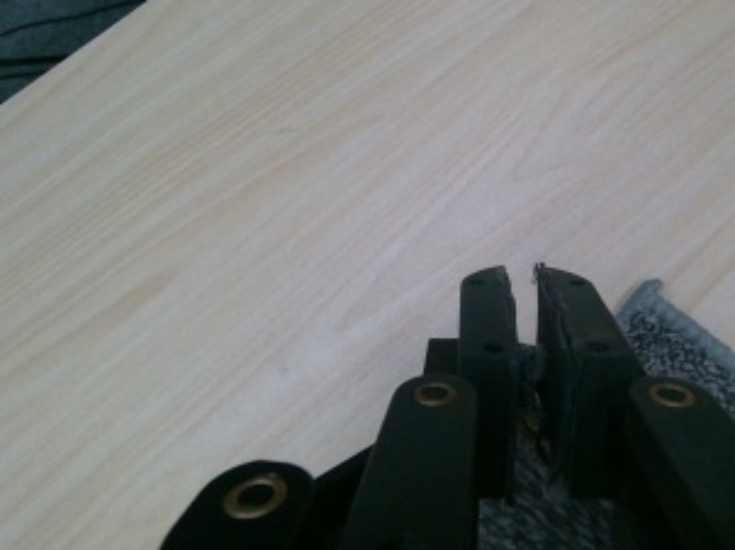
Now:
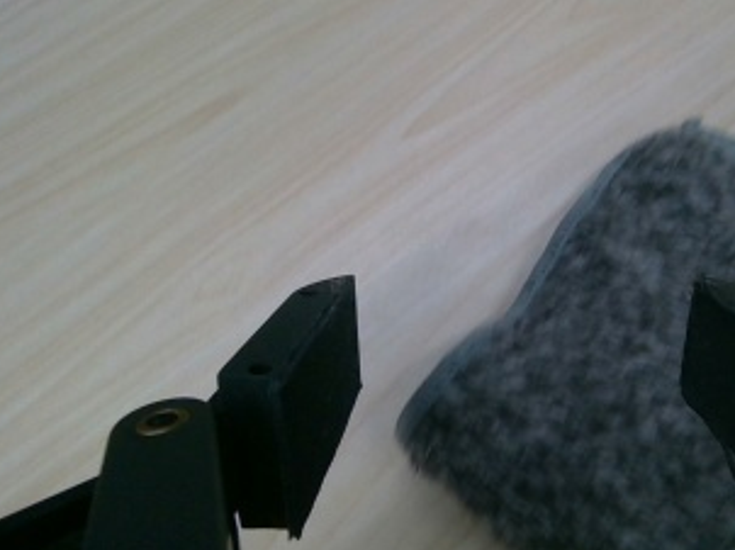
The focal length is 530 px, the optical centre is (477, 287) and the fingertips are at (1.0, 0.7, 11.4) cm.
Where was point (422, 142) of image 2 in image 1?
[359, 333]
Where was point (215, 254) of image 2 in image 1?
[144, 472]
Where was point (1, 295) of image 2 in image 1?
out of view
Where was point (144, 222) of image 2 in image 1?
[70, 434]
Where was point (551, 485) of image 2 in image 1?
out of view
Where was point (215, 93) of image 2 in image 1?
[141, 276]
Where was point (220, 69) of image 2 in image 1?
[146, 246]
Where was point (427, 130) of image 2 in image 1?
[364, 318]
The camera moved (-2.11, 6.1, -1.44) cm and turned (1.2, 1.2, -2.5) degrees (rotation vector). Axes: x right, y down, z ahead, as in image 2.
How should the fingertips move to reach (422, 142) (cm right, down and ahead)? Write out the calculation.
In image 1: (359, 333)
Lens distortion: small
Without the rotation = (359, 333) rotated by (-1.2, -1.2, 2.5) degrees = (345, 339)
Disparity in y = 339 - 142 = 197 px
Pixels from centre = 339 - 287 = 52 px
Depth = (focal length * move down - pixels from centre * move ahead) / disparity = (530 * 6.1 - 52 * (-1.44)) / 197 = (3233 - (-74.88)) / 197 = 3307.88 / 197 = 16.8 cm
Right of the camera = (x - centre x) * depth / focal length = (422 - 477) * 16.8 / 530 = -1.7 cm
Down from the camera = (y - centre y) * depth / focal length = (142 - 287) * 16.8 / 530 = -4.6 cm
From the fingertips = (right, down, depth) - fingertips = (-1.7, -4.6, 16.8) - (1.0, 0.7, 11.4) = (-2.7, -5.3, 5.4) cm
Between the fingers? no
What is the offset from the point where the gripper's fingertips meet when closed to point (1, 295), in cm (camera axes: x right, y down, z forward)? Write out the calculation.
In image 1: out of view, so can't triangulate
Estimated depth: about 17.3 cm
Right of the camera: about -15.7 cm
Down from the camera: about 0.3 cm
From the fingertips = (right, down, depth) - fingertips = (-15.7, 0.3, 17.3) - (1.0, 0.7, 11.4) = (-16.7, -0.4, 5.9) cm
Between the fingers? no
